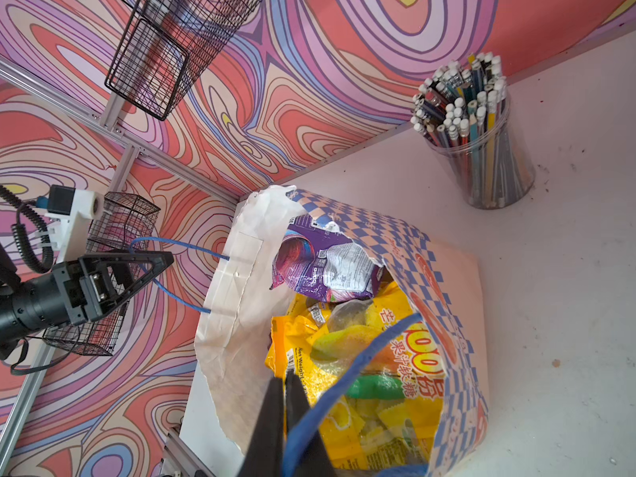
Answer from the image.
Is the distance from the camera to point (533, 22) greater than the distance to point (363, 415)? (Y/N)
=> Y
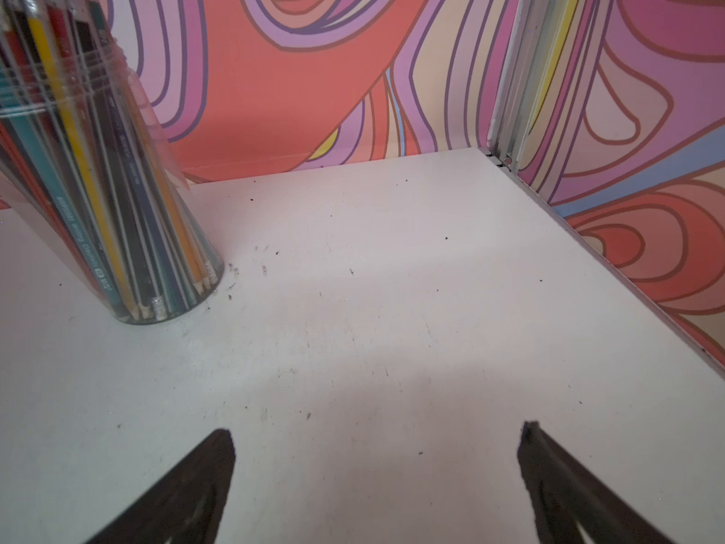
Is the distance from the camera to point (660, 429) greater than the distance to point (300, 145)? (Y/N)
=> N
